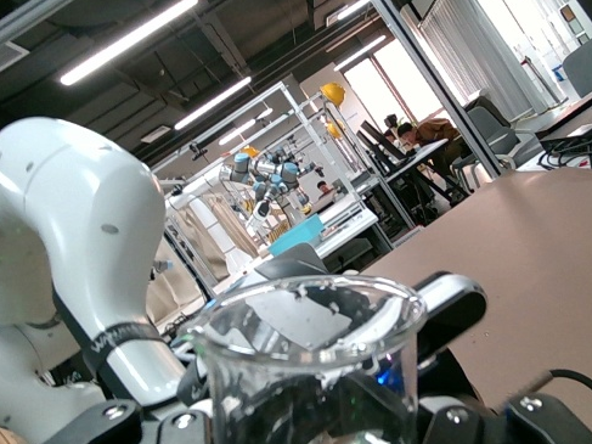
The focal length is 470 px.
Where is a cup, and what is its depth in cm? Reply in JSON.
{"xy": [309, 355], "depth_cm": 10.2}
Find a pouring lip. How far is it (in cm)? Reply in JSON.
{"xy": [204, 337], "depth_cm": 11.0}
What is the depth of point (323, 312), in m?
0.134
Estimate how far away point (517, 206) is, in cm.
104.3
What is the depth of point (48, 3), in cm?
128.9
